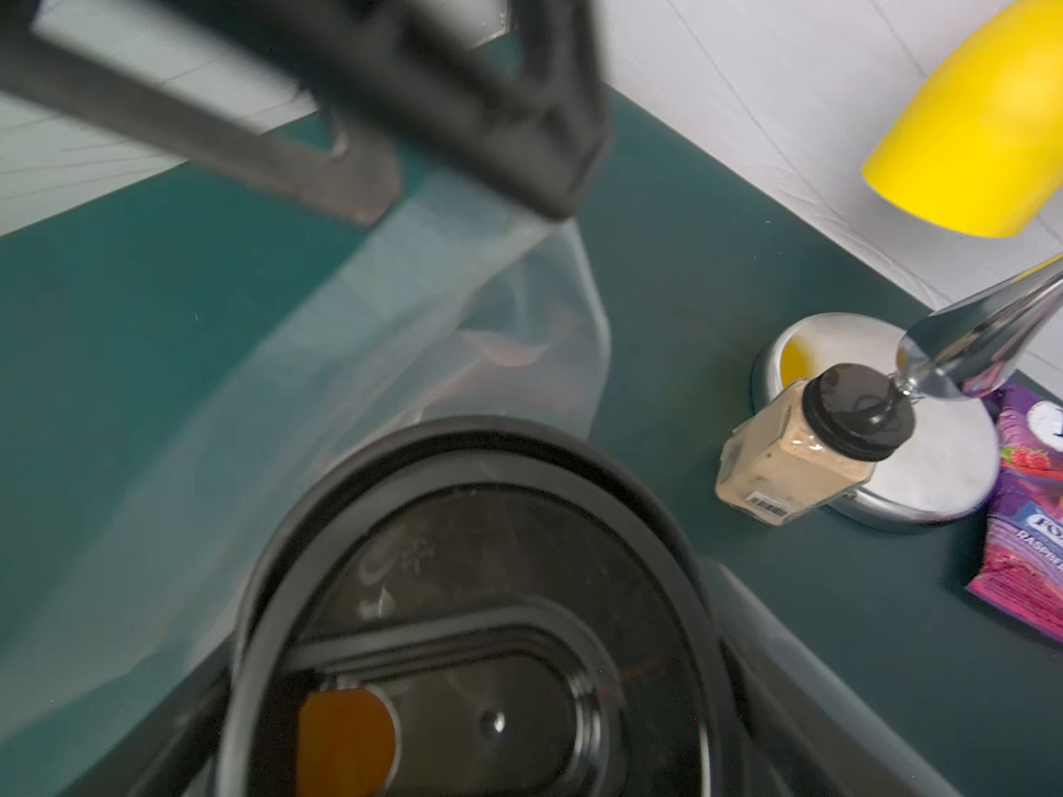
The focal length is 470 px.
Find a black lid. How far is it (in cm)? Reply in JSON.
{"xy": [856, 407], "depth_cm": 22.3}
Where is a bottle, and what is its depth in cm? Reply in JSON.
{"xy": [809, 449], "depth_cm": 23.9}
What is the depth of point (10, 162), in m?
0.370
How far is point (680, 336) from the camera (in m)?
0.374
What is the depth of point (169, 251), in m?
0.392
